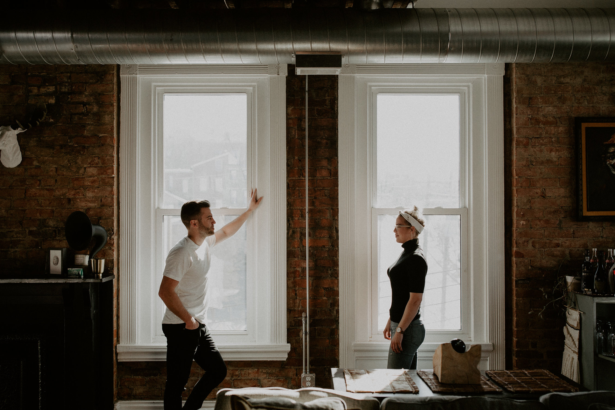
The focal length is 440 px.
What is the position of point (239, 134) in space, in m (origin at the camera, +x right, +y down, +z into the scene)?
(-0.58, -0.60, 3.77)

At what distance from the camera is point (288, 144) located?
12.0 feet

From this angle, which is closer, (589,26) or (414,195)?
(589,26)

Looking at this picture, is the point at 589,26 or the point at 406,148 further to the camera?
the point at 406,148

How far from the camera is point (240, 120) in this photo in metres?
3.78

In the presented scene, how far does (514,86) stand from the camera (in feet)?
11.7

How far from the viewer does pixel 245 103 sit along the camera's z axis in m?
3.78

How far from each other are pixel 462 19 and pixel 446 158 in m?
1.19

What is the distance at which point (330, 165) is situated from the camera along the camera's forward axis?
362 centimetres

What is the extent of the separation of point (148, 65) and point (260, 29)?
4.06 feet

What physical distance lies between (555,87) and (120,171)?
11.8 ft

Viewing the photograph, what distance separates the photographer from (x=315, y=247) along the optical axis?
11.8ft

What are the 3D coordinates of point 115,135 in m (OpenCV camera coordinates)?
(-1.56, -0.56, 3.57)

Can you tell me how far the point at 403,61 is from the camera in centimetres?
311

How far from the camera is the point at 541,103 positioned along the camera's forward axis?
3547mm

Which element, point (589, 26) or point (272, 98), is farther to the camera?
point (272, 98)

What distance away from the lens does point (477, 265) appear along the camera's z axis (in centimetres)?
368

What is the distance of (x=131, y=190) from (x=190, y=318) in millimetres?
1289

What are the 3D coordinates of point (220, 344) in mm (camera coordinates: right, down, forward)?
(-715, 1148, 3604)

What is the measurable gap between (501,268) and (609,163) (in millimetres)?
1171

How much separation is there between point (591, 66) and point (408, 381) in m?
2.93
